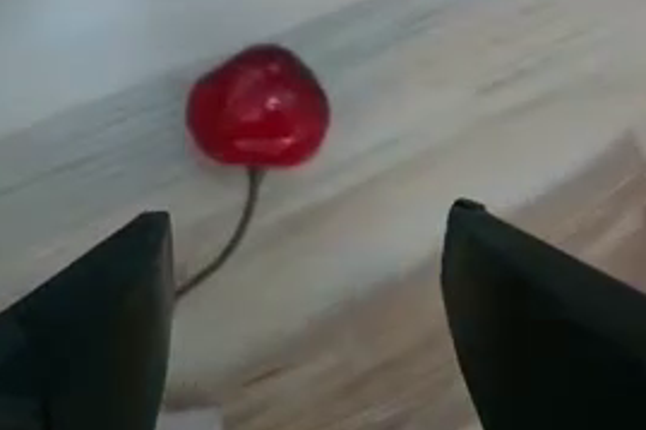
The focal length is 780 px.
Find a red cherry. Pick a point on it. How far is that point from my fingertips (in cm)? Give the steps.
Where the fingertips would meet: pixel (303, 242), depth ≈ 11.0 cm
Red cherry: pixel (258, 106), depth ≈ 14.5 cm
Ahead = object depth - fingertip depth = 14.5 - 11.0 = 3.5 cm
Right of the fingertips ≈ -0.5 cm
Down from the fingertips ≈ -1.9 cm
Distance = √(ahead² + right² + down²) = √(3.5² + (-0.5)² + (-1.9)²) = 4.0 cm
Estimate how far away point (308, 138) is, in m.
0.149
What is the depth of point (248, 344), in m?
0.158
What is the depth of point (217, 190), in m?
0.159
